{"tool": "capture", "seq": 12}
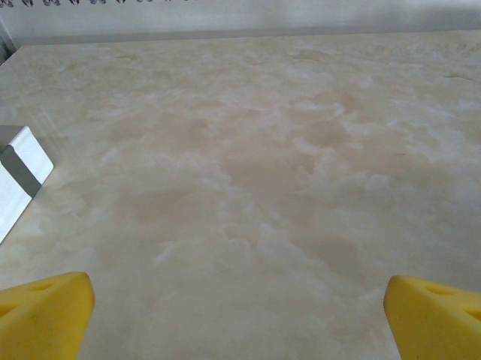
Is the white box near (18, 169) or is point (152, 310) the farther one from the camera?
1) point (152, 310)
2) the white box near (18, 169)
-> 2) the white box near (18, 169)
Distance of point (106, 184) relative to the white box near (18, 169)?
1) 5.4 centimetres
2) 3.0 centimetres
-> 1) 5.4 centimetres
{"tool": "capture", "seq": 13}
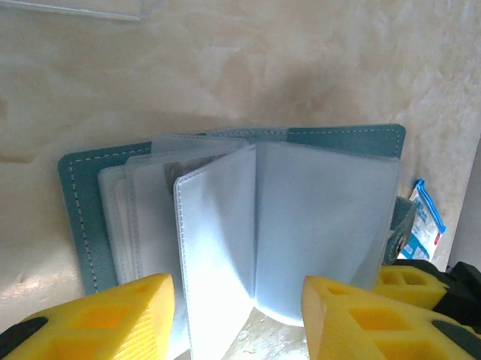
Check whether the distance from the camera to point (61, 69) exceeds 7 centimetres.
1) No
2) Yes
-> 2) Yes
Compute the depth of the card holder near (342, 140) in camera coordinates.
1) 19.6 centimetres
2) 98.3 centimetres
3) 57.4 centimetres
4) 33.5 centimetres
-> 1) 19.6 centimetres
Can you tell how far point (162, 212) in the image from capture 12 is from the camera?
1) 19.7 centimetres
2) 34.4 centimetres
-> 1) 19.7 centimetres
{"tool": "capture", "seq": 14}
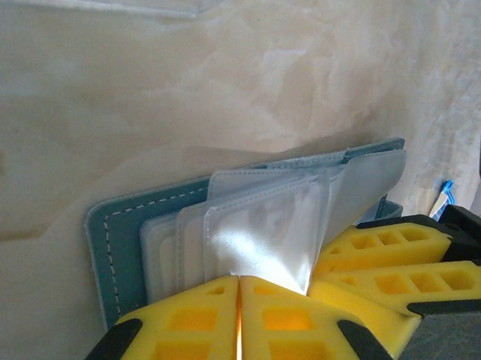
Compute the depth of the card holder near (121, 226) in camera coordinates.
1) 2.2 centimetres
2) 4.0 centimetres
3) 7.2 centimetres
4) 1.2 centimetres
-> 3) 7.2 centimetres
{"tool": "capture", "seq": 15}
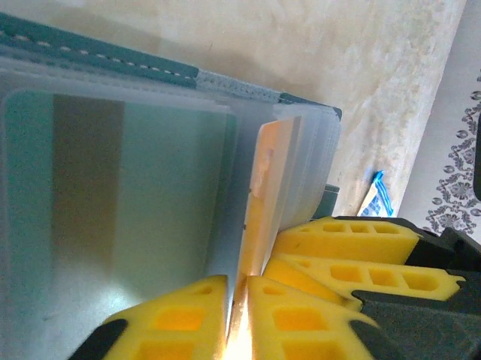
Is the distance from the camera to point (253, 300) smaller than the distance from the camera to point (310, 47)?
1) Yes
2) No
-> 1) Yes
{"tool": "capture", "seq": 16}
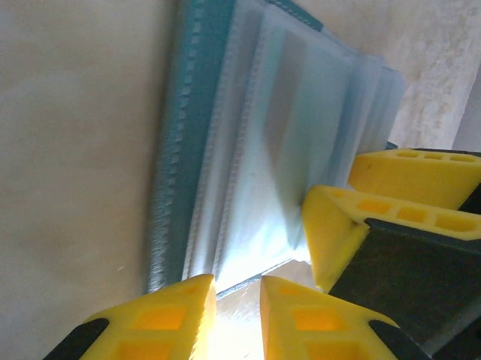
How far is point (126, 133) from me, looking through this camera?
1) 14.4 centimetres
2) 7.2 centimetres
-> 2) 7.2 centimetres
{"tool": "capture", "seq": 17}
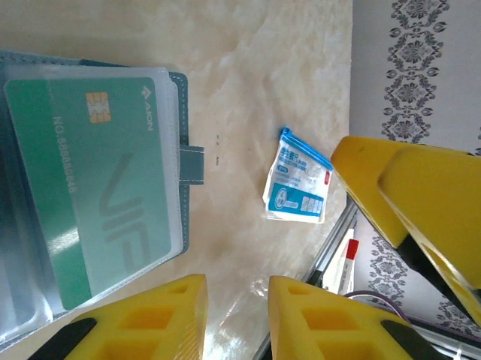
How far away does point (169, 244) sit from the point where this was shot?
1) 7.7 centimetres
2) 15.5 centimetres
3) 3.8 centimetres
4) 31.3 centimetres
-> 2) 15.5 centimetres
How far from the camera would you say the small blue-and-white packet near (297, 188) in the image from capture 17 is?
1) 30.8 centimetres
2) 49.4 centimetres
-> 1) 30.8 centimetres
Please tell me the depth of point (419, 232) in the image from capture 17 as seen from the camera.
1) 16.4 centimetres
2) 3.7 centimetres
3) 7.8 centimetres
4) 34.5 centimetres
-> 3) 7.8 centimetres
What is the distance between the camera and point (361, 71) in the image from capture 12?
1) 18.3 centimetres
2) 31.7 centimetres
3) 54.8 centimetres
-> 2) 31.7 centimetres
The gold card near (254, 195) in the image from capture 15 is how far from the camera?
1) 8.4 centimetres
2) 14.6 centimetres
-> 1) 8.4 centimetres
